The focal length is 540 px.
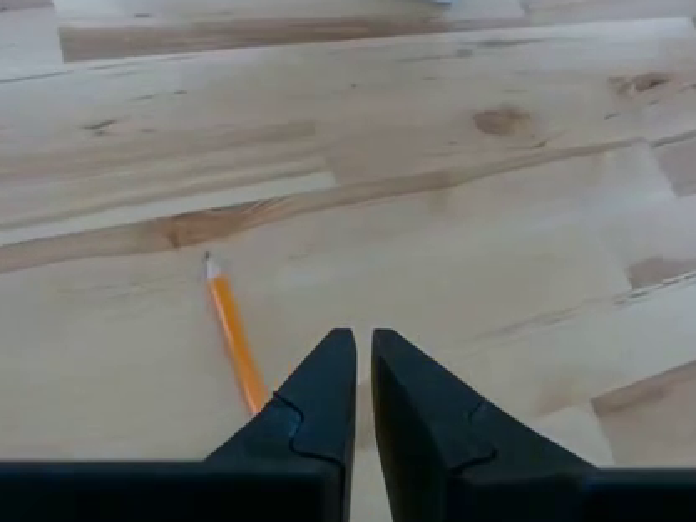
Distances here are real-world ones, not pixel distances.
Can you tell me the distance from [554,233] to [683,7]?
24.2 centimetres

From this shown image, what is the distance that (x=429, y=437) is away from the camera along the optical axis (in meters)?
0.066

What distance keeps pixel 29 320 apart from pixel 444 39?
0.268 meters

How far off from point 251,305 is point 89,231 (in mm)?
77

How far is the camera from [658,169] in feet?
1.111

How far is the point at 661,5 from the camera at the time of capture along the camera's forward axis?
0.400 meters

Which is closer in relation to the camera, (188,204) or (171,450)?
(171,450)

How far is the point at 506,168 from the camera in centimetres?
30.5

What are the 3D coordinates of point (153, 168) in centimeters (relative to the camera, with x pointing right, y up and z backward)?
(-9.0, 4.3, -24.5)

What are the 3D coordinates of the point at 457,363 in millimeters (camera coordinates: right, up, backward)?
(51, -48, -255)

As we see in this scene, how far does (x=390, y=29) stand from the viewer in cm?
31.7

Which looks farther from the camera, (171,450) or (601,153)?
(601,153)

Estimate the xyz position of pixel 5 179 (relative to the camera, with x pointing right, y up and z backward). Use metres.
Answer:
(-0.147, 0.035, -0.224)

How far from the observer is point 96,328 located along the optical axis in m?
0.214

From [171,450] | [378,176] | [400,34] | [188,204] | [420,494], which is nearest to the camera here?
[420,494]

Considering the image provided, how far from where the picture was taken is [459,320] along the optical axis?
0.864ft

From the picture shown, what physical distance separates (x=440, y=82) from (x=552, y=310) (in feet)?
0.462

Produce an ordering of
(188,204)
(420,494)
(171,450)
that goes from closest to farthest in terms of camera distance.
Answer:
(420,494) < (171,450) < (188,204)

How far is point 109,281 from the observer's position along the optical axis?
8.75 inches

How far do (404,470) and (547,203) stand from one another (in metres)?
0.257

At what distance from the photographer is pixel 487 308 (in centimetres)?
27.0

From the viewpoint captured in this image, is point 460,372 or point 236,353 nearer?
point 236,353

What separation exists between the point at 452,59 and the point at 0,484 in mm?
329
